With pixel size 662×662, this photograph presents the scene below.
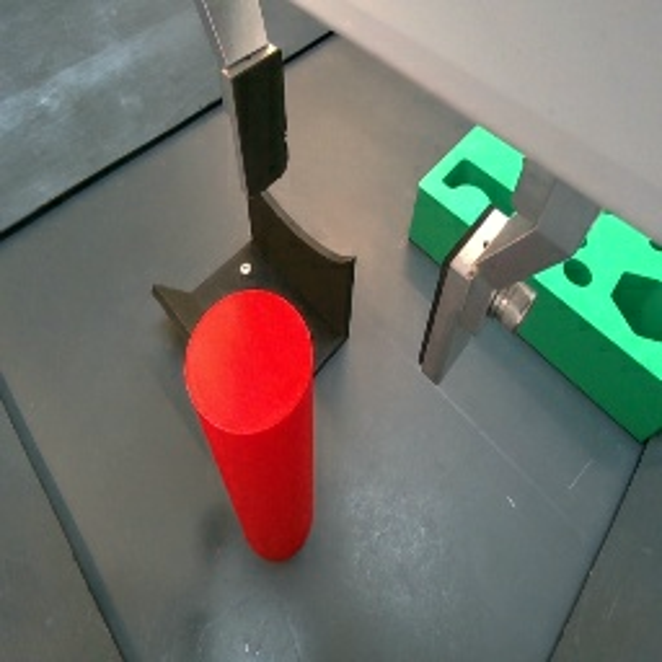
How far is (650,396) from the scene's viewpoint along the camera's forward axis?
28.3 cm

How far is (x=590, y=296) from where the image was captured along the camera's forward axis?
0.303m

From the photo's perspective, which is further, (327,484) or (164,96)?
(164,96)

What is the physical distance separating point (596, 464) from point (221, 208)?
36.7 cm

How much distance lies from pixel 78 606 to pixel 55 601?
0.041ft

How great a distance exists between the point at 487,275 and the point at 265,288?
27.0 cm

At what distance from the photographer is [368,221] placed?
1.330 ft

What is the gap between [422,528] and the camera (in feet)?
0.904

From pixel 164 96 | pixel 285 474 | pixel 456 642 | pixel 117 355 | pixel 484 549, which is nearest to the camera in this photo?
pixel 285 474

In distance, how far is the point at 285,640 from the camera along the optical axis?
245 millimetres

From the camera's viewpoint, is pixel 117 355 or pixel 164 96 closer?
pixel 117 355

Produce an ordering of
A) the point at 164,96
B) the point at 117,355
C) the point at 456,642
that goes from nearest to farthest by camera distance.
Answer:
the point at 456,642 → the point at 117,355 → the point at 164,96

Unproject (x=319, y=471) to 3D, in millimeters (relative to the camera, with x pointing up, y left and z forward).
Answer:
(-77, 3, 292)

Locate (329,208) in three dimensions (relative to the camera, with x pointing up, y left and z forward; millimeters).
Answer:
(94, -6, 412)

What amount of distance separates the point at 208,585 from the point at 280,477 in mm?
123

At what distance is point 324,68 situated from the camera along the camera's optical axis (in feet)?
1.733

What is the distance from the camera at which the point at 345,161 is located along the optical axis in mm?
445

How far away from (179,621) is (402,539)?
148 millimetres

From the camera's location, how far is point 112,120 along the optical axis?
16.87 inches

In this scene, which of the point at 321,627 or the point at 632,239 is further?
the point at 632,239

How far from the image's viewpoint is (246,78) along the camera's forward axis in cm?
13.9

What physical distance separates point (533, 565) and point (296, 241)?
0.242 meters

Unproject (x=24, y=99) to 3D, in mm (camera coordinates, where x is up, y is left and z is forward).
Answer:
(171, 294, 393)
